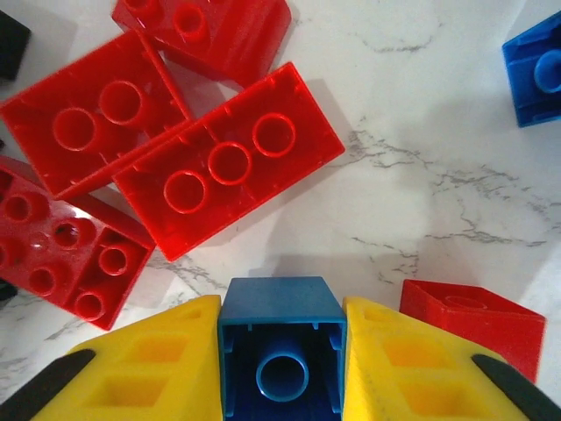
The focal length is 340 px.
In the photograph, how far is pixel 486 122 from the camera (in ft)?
0.419

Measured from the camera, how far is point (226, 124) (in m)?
0.103

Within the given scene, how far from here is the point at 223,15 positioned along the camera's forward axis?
3.98 inches

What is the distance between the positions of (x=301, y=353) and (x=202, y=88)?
0.093 m

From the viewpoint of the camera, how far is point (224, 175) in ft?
0.344

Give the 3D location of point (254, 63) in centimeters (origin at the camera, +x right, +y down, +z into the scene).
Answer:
(-0.8, -4.8, 11.3)

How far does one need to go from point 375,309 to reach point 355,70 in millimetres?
86

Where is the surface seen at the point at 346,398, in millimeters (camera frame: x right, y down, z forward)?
(16, 44, 79)

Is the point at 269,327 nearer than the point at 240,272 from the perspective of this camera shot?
Yes

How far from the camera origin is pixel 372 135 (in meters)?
0.126

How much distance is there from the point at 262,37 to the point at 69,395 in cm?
10.6

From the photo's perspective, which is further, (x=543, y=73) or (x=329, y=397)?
(x=543, y=73)

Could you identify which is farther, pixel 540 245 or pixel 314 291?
pixel 540 245

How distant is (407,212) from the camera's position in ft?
0.423

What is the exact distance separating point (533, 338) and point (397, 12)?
0.117 m

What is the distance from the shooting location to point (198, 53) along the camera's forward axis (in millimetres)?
102

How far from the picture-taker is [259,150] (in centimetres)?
10.3
